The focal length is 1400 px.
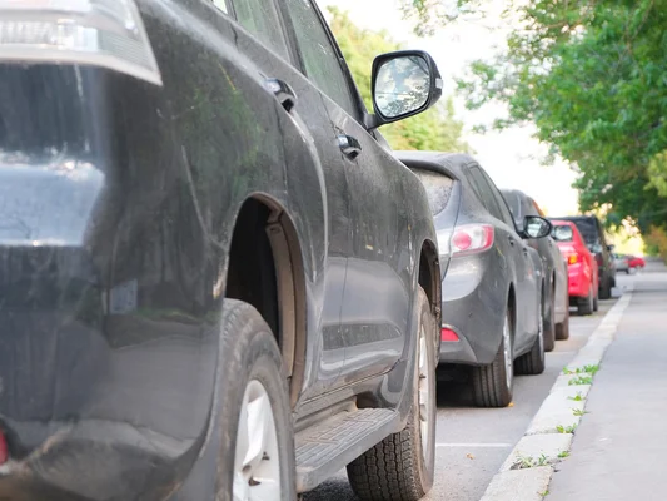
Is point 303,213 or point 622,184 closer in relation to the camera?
point 303,213

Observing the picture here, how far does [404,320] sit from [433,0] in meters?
23.4

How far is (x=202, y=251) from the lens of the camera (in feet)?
8.71

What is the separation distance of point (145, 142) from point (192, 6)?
2.16 feet

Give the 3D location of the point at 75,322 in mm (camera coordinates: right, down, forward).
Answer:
(-419, 117, 2286)

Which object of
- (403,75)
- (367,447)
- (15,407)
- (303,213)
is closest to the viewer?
(15,407)

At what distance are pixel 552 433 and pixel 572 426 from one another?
0.76 feet

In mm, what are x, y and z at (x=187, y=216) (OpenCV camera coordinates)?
(-271, -64, 2603)

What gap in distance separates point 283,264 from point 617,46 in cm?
2606

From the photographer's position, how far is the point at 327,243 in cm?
374

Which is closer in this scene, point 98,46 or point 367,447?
point 98,46

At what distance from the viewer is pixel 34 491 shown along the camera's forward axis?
233 cm

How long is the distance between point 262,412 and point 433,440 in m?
3.02

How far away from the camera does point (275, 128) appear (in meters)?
3.33

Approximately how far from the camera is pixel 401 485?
5635 millimetres

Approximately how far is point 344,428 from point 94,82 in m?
2.24

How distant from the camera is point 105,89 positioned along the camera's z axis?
95.8 inches

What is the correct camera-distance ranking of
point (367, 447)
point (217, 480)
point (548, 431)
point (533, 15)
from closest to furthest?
point (217, 480), point (367, 447), point (548, 431), point (533, 15)

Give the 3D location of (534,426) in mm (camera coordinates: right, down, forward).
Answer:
(1118, 976, 7782)

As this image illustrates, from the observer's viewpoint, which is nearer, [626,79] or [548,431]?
[548,431]

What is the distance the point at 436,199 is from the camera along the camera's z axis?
31.9ft

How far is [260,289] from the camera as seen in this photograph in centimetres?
360

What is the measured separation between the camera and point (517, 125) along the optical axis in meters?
50.4
